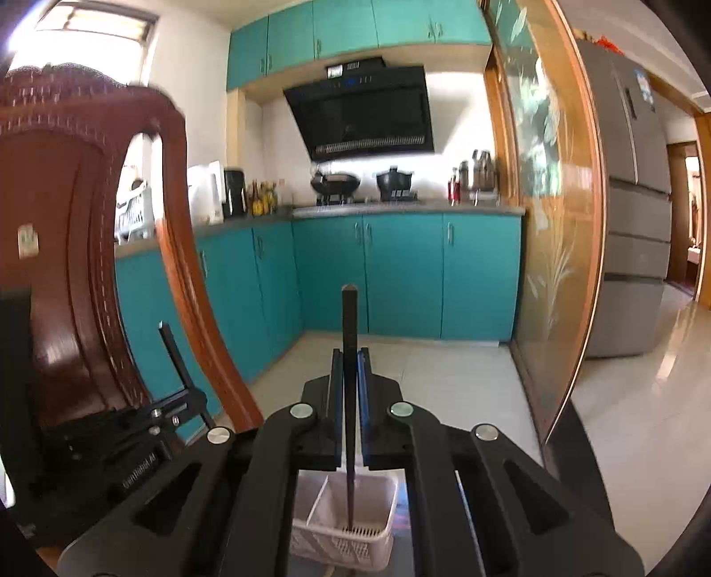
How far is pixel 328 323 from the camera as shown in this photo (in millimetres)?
1679

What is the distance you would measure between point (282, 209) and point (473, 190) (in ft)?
4.140

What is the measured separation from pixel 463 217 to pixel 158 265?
1.348 metres

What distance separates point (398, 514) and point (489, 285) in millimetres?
1290

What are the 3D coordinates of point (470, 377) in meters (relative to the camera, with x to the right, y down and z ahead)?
(0.586, 0.443, 1.212)

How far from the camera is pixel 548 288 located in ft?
2.995

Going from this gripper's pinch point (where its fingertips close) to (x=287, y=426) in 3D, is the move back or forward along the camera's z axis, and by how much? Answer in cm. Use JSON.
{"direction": "back", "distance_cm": 5.1}

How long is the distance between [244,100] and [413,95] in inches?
48.07

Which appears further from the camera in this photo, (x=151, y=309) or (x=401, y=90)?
(x=401, y=90)

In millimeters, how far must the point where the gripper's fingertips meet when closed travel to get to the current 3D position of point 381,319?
1461

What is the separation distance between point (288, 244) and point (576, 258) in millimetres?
1391

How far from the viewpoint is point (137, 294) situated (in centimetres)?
67.5

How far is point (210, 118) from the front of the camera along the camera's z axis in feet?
4.575

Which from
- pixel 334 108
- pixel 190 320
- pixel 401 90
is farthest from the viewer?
pixel 334 108

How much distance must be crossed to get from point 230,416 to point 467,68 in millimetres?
2177

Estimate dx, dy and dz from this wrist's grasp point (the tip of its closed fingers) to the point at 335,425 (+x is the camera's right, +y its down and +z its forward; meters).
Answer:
(-0.007, 0.012, -0.043)

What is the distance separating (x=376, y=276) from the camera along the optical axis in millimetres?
1501

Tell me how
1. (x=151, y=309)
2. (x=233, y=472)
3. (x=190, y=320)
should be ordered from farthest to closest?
(x=151, y=309) → (x=190, y=320) → (x=233, y=472)

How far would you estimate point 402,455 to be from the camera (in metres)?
0.071

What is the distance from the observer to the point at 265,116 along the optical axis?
1.862 meters

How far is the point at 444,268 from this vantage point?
1379 mm

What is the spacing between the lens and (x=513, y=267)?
4.133 ft

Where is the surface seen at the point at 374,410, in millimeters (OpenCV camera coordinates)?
(8, 43, 90)

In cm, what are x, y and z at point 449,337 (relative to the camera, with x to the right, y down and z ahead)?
(56.3, 29.1, 149.0)

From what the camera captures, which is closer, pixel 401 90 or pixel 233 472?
pixel 233 472

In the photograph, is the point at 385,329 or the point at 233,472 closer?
the point at 233,472

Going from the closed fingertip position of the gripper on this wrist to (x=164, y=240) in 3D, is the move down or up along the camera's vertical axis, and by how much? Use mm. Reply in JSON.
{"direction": "up", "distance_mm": 90}
